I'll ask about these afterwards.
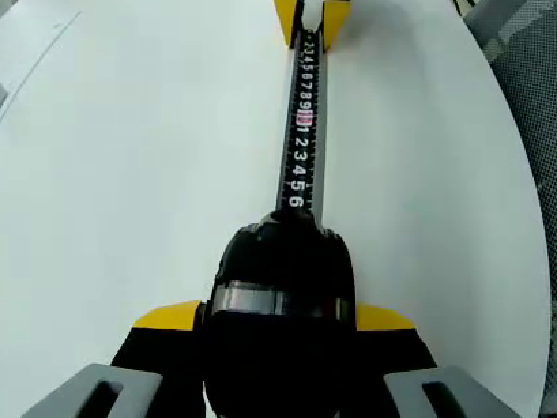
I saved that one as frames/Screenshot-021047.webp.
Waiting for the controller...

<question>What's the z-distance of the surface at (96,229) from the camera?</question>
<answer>17.1 cm.</answer>
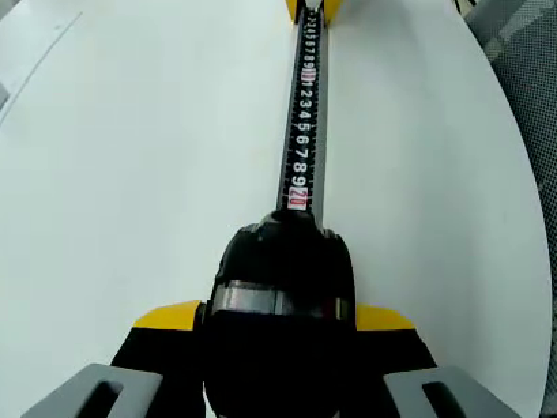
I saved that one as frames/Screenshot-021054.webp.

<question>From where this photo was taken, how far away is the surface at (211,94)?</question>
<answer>21.8 cm.</answer>
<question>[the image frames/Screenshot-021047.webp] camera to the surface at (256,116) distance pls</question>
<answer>21.0 cm.</answer>
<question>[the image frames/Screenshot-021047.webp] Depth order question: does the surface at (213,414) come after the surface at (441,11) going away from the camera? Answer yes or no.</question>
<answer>No.</answer>
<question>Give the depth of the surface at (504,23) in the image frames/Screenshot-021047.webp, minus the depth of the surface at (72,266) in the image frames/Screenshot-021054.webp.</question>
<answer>4.6 cm.</answer>
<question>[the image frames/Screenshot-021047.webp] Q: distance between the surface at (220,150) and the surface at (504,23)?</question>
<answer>35.6 cm.</answer>
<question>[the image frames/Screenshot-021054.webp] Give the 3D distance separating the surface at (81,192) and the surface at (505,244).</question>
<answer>32.2 cm.</answer>
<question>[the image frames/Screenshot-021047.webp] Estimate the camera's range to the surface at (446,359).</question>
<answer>14.6 cm.</answer>
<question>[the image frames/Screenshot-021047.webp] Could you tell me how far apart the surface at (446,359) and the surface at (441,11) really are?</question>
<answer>37.2 cm.</answer>
